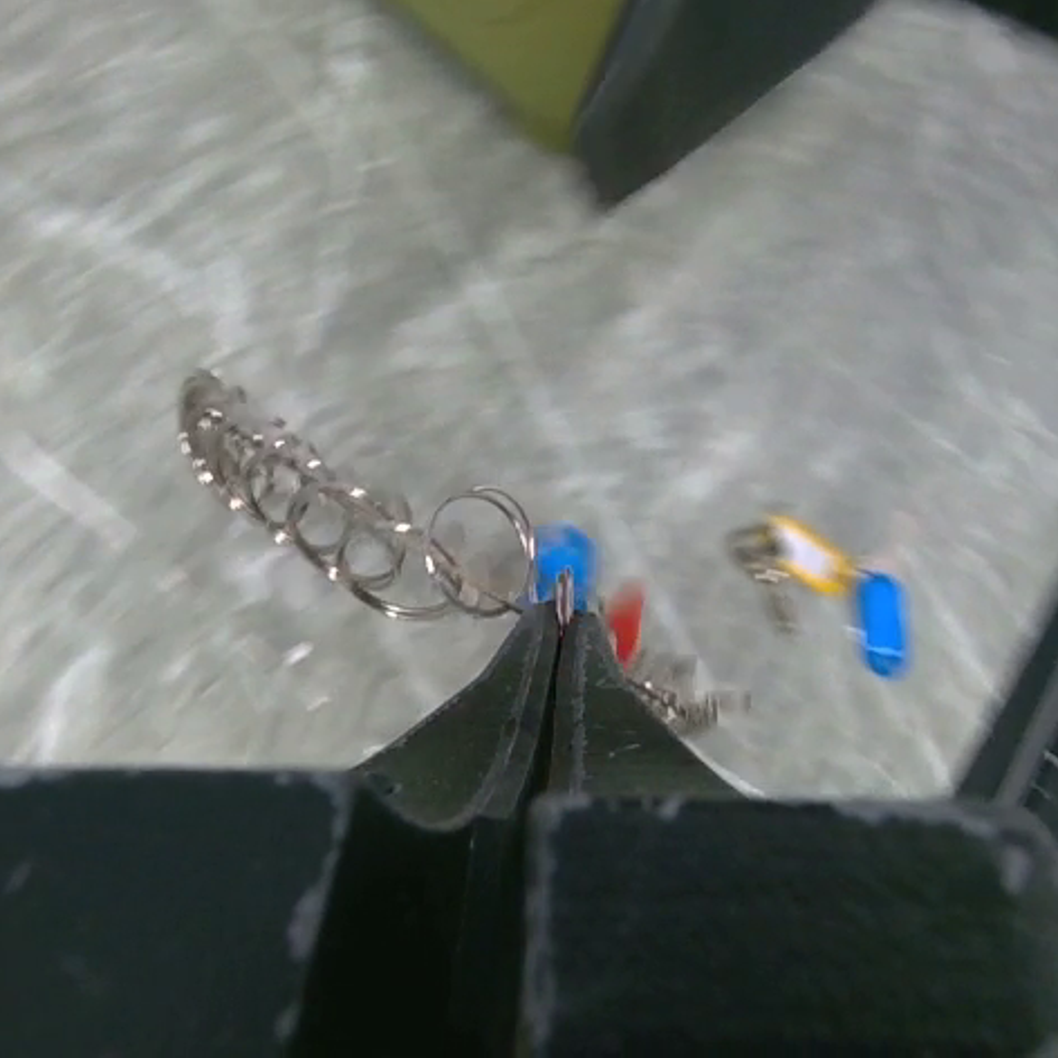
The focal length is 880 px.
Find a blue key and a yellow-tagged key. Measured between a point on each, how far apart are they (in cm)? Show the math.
Blue key: pixel (882, 592), depth ~ 40.7 cm
Yellow-tagged key: pixel (812, 559), depth ~ 40.5 cm
Offset across the image ~ 3.7 cm
Depth offset = 40.7 - 40.5 = 0.2 cm
Total distance = sqrt(offset across the image**2 + depth offset**2) = sqrt(3.7**2 + 0.2**2) = 3.7 cm
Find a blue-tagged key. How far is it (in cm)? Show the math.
Location: (563, 548)
Edges: (536, 568), (595, 568)
Span in the image = 595 - 536 = 59 px
True span ~ 2.5 cm
Distance = focal length * true span / span in the image = 880 * 2.5 / 59 = 37.3 cm
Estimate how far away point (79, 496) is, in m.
0.334
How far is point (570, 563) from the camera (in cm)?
37.4
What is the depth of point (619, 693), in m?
0.104
